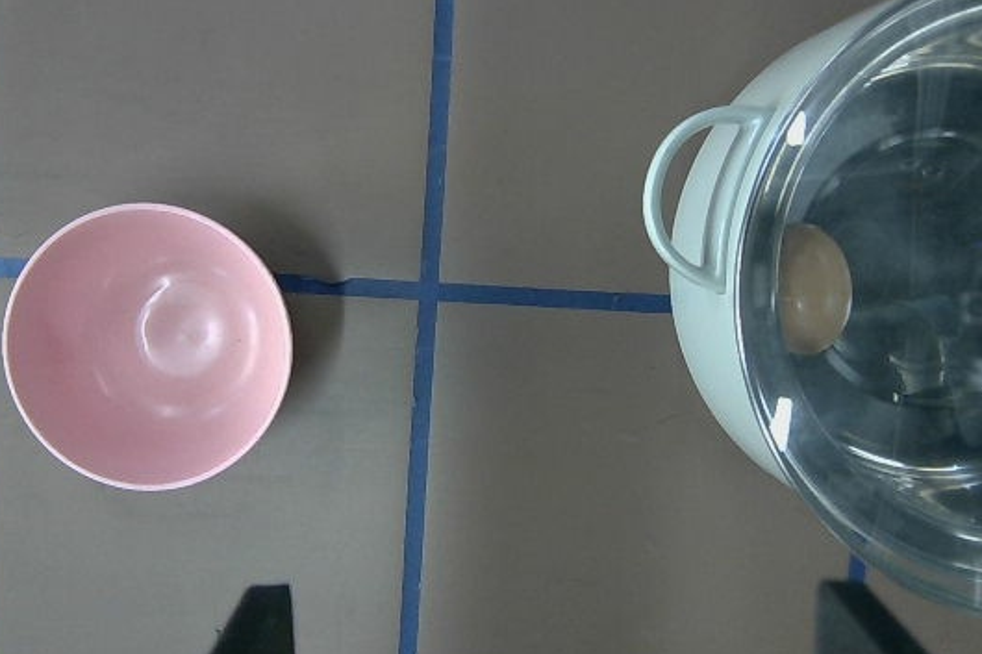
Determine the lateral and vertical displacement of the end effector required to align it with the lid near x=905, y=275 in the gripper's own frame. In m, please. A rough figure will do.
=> 0.19 right, then 0.04 up
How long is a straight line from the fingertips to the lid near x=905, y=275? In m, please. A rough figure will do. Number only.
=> 0.33
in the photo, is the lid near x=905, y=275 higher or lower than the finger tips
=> higher
